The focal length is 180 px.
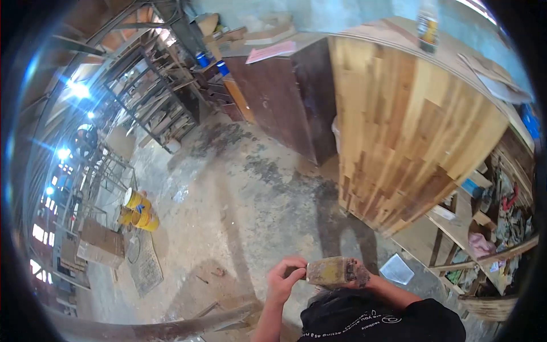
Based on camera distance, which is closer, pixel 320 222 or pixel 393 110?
pixel 393 110

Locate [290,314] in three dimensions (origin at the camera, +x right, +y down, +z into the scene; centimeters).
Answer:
(11.2, 124.7, 126.0)

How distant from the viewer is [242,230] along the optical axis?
1780mm

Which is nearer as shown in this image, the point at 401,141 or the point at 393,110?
the point at 393,110

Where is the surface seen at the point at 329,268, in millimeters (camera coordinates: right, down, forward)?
(101, 178, 308)

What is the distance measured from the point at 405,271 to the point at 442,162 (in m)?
1.228

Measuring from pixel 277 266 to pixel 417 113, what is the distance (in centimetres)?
53.9

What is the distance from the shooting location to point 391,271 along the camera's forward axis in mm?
1142

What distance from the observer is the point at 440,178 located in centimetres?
39.7

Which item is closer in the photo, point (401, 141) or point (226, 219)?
point (401, 141)

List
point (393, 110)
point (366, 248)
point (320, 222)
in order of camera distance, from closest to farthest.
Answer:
point (393, 110), point (366, 248), point (320, 222)

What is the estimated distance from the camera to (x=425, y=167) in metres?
0.446

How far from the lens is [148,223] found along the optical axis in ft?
6.996

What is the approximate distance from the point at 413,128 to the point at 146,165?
4.615 meters

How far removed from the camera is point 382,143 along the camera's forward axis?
0.552m

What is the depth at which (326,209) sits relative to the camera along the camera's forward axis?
1632 millimetres

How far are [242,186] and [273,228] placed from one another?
668 mm

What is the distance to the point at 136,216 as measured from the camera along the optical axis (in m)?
2.039

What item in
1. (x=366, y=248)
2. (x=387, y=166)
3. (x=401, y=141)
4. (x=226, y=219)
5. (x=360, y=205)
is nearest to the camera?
(x=401, y=141)

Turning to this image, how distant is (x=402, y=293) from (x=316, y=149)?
4.690 ft

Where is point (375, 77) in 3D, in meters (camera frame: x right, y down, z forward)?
(0.266, -0.283, 0.367)

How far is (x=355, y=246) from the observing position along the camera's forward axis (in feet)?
4.483

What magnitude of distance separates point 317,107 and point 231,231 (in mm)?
1524
